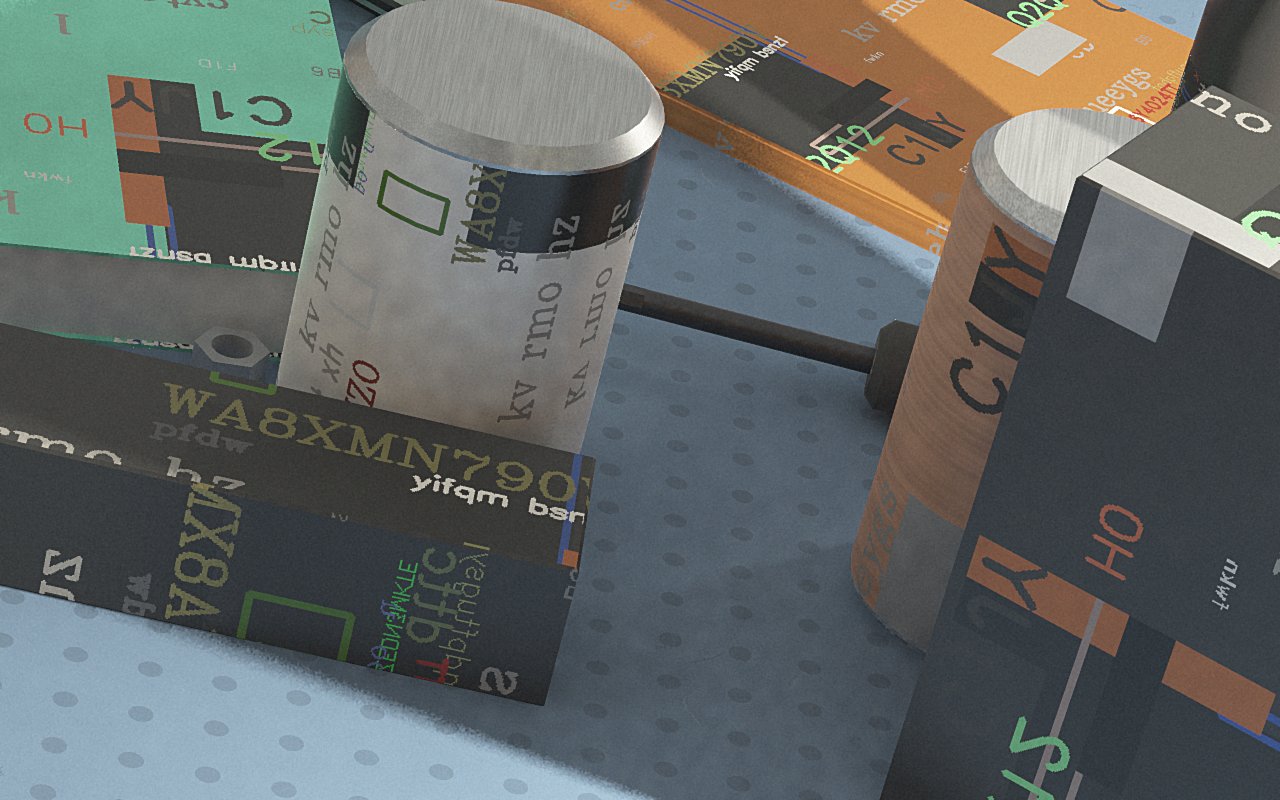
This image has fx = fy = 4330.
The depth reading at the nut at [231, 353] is 105.3 centimetres.
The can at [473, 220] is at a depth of 95.6 centimetres.
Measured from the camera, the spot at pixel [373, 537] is 94.5 centimetres away.
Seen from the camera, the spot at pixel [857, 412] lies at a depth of 110.1 centimetres.
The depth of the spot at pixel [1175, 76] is 128.1 centimetres.
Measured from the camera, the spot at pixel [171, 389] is 97.0 centimetres away.
